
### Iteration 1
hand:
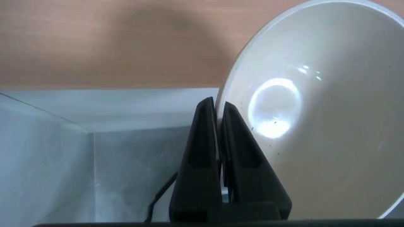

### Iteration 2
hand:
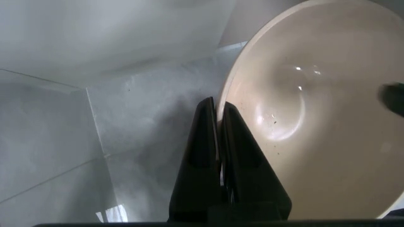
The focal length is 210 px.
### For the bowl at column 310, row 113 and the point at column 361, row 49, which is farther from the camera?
bowl at column 310, row 113

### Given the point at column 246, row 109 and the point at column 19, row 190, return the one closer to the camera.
point at column 246, row 109

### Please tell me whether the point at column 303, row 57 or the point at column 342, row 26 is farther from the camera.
point at column 303, row 57

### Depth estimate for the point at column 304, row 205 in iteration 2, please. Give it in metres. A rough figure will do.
0.15

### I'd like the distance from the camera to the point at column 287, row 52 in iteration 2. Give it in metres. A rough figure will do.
0.15

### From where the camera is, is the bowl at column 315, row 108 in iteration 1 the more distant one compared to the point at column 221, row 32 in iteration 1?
nope

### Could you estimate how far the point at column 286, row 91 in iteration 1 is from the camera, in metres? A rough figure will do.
0.17

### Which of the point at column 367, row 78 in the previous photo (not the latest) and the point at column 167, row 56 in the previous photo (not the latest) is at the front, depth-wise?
point at column 367, row 78 in the previous photo (not the latest)

